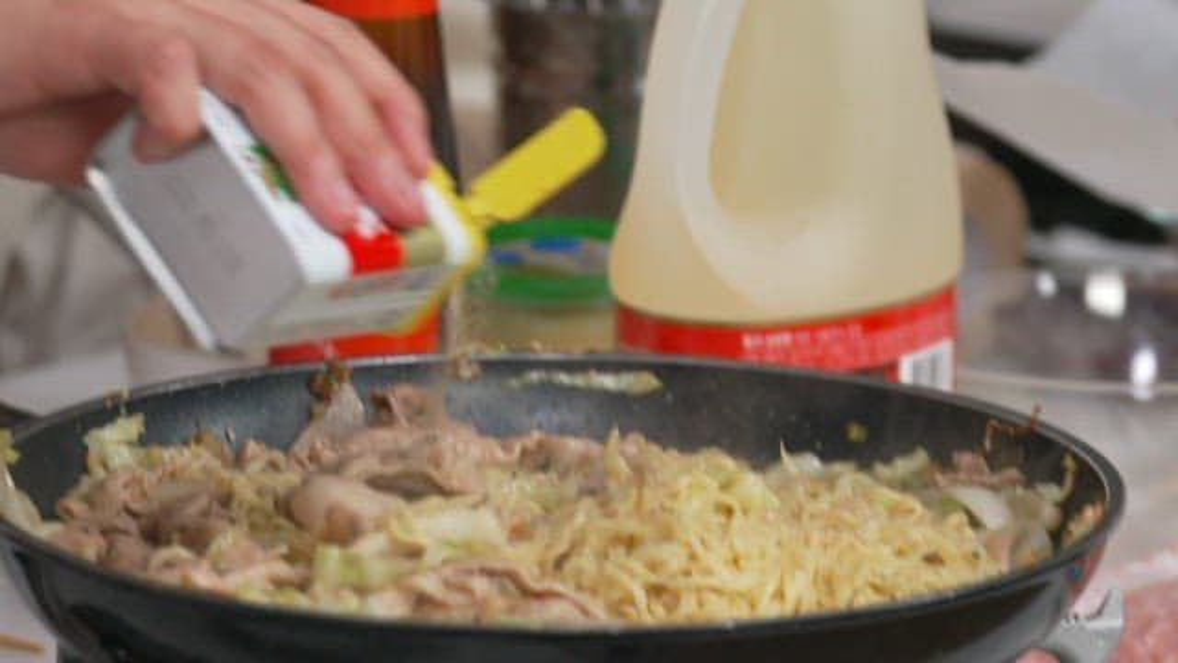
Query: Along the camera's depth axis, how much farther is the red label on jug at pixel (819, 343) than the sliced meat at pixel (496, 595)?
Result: Approximately 28 cm
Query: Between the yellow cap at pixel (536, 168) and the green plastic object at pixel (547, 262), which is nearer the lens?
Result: The yellow cap
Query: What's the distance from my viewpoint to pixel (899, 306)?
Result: Approximately 118 cm
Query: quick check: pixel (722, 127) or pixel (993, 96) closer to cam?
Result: Pixel (722, 127)
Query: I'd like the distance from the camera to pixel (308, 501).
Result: Approximately 93 cm
